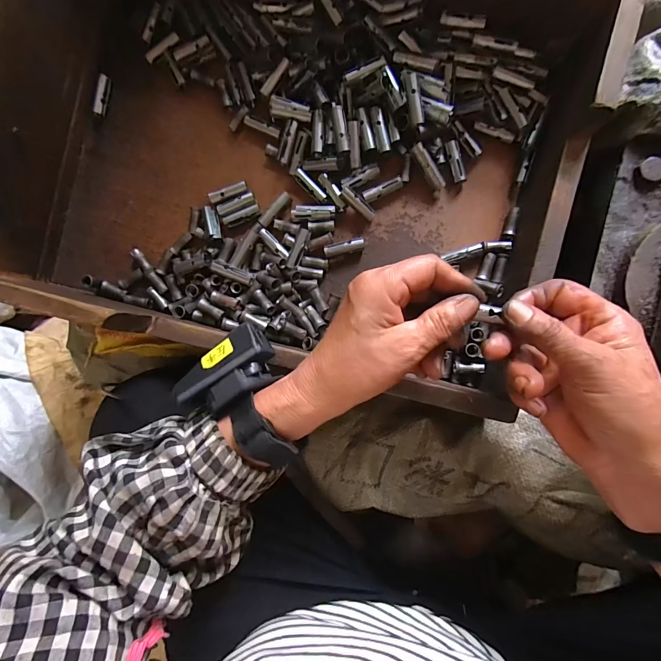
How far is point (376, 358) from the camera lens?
20.8 cm

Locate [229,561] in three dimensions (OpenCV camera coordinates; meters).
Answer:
(-0.082, 0.187, 0.289)

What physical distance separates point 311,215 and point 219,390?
0.180 meters

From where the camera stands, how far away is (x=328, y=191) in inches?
12.89

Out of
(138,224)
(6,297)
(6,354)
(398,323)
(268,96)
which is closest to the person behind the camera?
(398,323)

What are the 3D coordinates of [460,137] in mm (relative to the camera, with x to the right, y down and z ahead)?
(115, -171, 316)

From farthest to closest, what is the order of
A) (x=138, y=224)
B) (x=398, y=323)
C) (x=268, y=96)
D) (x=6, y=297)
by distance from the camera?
(x=138, y=224), (x=268, y=96), (x=6, y=297), (x=398, y=323)

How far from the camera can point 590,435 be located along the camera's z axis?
0.688 feet

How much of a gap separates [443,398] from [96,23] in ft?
1.483

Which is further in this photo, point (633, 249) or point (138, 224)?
point (138, 224)

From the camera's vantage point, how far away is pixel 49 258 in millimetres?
347

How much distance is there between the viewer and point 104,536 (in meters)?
0.218

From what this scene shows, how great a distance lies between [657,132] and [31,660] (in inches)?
20.64

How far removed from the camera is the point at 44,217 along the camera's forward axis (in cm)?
33.3

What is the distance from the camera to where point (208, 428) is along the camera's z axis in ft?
0.782

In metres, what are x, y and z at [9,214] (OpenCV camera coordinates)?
(-0.269, -0.097, 0.299)

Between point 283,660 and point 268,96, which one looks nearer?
point 283,660

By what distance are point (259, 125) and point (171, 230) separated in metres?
0.130

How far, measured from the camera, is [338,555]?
37.2 cm

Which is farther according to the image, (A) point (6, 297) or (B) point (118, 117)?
(B) point (118, 117)

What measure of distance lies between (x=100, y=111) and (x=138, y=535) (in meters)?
0.376

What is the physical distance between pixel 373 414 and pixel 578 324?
0.182 meters

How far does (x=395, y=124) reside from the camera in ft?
1.014
